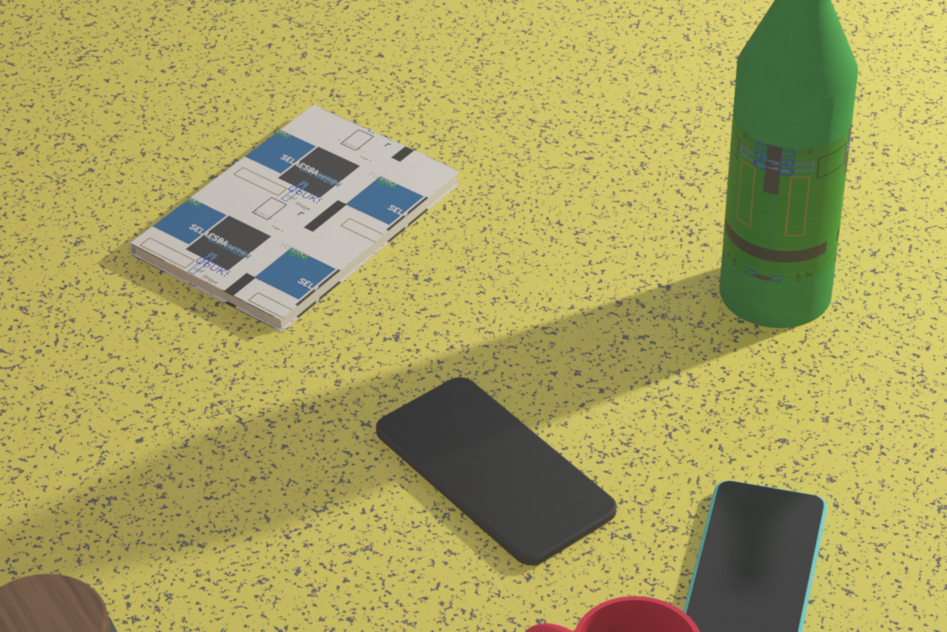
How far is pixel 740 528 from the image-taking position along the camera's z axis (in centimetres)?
148.4

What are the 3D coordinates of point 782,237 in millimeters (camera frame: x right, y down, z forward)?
(199, -51, 1581)

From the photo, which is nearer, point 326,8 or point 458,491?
point 458,491

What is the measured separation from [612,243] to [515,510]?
0.274 metres

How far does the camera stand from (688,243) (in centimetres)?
170.0

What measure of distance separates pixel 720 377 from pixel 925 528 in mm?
178

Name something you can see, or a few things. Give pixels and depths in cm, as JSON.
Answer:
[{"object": "book", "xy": [295, 216], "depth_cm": 170.7}]

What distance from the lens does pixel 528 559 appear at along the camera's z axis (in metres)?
1.468

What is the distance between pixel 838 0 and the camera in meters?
1.924

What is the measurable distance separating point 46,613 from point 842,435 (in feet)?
1.800

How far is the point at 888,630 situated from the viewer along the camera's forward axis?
1.432 meters

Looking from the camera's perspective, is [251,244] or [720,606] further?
[251,244]

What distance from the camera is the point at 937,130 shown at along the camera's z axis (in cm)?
179.5

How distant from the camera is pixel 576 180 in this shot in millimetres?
1754

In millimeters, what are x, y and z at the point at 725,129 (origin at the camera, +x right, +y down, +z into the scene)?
(185, -137, 1799)

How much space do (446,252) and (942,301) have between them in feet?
1.114

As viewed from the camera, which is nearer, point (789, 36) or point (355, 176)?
point (789, 36)

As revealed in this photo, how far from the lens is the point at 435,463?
152.7cm
